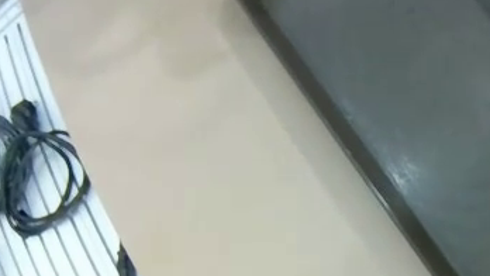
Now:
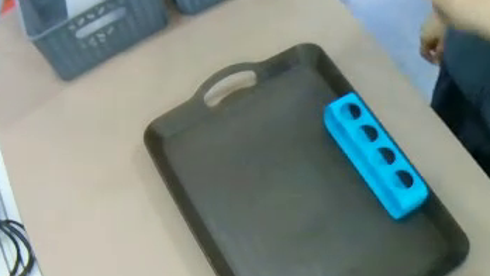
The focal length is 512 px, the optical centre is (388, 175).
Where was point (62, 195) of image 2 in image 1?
[119, 83]
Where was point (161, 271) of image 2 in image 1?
[271, 175]
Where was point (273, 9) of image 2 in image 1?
out of view
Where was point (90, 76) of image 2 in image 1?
out of view
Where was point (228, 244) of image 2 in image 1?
[371, 128]
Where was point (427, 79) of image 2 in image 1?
out of view
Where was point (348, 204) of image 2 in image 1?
out of view
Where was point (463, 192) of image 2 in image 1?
out of view
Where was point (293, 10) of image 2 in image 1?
out of view
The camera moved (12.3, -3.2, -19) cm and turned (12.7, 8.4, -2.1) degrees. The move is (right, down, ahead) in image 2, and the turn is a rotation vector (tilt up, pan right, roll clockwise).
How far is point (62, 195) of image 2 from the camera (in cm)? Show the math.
In image 1: (119, 83)
Lens distortion: too large to triangulate
Estimated depth ≈ 62.3 cm
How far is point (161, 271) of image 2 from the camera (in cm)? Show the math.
In image 1: (271, 175)
Lens distortion: too large to triangulate
Estimated depth ≈ 60.4 cm
